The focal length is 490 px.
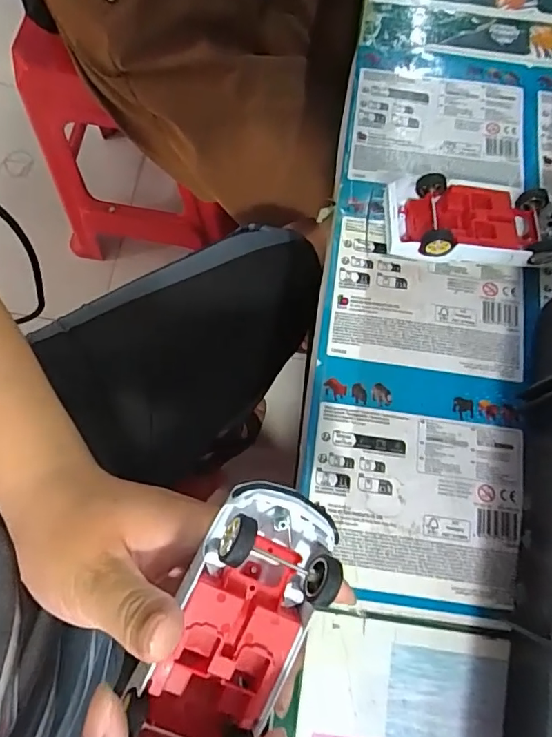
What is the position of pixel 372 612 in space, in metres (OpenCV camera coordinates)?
(0.057, 0.144, 0.292)

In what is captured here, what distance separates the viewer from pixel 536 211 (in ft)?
1.132

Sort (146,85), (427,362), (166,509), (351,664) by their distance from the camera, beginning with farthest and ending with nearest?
(146,85), (427,362), (351,664), (166,509)

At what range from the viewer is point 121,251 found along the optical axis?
44.08 inches

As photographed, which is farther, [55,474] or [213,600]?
[55,474]

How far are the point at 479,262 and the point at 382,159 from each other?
113 mm

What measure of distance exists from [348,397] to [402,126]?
0.747 feet

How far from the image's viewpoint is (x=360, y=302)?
345 millimetres

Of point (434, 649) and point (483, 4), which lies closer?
point (434, 649)

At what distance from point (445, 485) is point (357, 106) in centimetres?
29.8

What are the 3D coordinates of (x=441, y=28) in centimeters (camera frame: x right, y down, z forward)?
(14.3, -29.3, 41.5)

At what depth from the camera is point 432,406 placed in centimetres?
32.6

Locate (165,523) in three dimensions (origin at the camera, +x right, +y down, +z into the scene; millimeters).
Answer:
(-48, 67, 216)

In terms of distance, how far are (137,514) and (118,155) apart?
124.3cm

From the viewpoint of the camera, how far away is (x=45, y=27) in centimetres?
65.9

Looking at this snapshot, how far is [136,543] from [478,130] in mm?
389

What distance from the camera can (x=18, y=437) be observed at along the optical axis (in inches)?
9.82

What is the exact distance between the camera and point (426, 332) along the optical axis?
1.111 ft

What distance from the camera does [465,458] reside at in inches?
12.46

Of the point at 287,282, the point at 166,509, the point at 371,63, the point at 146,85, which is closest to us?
the point at 166,509

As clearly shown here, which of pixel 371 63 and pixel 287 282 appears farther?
pixel 287 282

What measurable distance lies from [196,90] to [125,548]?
22.54 inches

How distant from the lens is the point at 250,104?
1.993 ft
